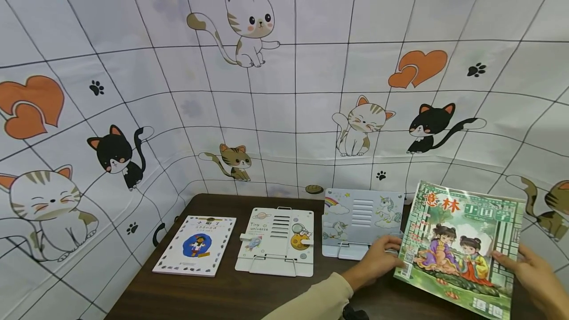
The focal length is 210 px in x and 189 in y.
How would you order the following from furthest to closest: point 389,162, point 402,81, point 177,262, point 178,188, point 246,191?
1. point 246,191
2. point 178,188
3. point 389,162
4. point 177,262
5. point 402,81

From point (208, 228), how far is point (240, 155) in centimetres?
27.9

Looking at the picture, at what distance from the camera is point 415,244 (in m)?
0.52

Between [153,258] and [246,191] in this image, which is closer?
[153,258]

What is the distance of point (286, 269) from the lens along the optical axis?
56.7cm

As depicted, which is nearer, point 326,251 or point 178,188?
point 326,251

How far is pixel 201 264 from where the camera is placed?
0.58 m

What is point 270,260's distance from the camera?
58.8 cm

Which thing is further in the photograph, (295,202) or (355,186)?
(295,202)

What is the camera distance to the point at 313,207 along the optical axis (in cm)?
73.9

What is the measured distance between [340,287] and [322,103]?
18.33 inches

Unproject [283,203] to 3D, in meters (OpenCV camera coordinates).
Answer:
(-0.016, 0.177, 0.780)

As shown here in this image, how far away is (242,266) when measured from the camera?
57.7 cm

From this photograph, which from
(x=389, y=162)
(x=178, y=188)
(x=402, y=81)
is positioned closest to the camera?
(x=402, y=81)

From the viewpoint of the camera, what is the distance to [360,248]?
1.977ft

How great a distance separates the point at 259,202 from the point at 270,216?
0.324ft

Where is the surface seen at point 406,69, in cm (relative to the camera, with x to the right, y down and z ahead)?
(28.1, -23.8, 50.7)

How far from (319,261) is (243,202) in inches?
13.95

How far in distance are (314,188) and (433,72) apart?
1.571 ft

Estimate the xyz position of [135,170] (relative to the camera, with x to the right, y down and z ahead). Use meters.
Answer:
(-0.397, 0.032, 0.560)

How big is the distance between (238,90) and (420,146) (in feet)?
1.81

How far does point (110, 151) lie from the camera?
0.49 m

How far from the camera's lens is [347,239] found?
0.61 metres
